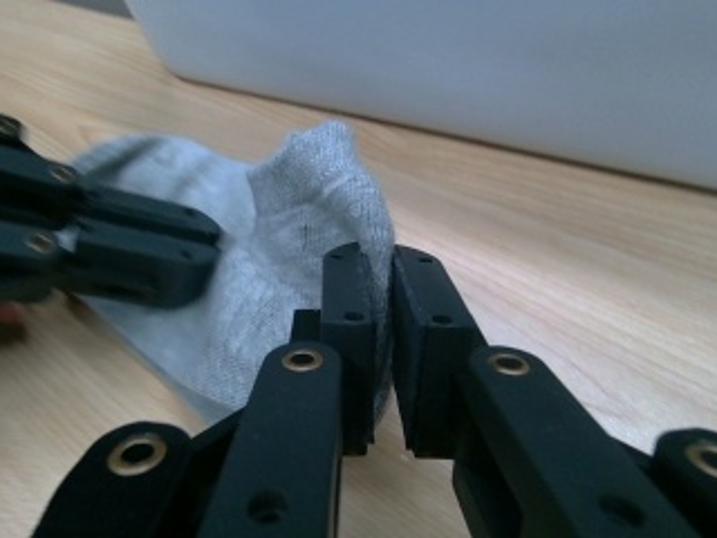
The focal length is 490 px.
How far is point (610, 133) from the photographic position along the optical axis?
15.6 centimetres

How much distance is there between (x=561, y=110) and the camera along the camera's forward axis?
0.519ft

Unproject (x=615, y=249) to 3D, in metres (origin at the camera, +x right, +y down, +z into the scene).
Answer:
(0.078, -0.006, 0.151)

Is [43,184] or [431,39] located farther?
[431,39]

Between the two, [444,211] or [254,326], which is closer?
[254,326]

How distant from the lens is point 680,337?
133mm

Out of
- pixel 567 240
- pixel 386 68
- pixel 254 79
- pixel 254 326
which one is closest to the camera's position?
pixel 254 326

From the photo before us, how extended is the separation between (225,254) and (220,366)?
0.038 meters

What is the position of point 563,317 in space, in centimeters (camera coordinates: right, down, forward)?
(5.8, 1.4, 14.1)

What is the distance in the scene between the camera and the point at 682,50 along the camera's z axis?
0.422ft

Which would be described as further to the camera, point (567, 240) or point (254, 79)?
point (254, 79)

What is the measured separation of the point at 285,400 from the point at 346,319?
0.020 metres

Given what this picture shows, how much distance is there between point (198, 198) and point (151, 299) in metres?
0.051

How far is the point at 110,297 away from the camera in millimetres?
125

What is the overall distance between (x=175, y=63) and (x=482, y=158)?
15.7 cm

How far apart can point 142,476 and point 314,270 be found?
67mm

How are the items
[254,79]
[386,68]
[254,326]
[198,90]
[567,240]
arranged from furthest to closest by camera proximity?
1. [198,90]
2. [254,79]
3. [386,68]
4. [567,240]
5. [254,326]

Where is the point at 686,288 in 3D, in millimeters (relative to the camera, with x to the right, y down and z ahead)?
(93, 5, 141)

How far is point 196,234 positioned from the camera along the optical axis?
14.0cm

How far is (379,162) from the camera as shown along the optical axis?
188 mm

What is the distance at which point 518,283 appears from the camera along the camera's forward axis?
5.86 inches

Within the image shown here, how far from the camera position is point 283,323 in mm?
112
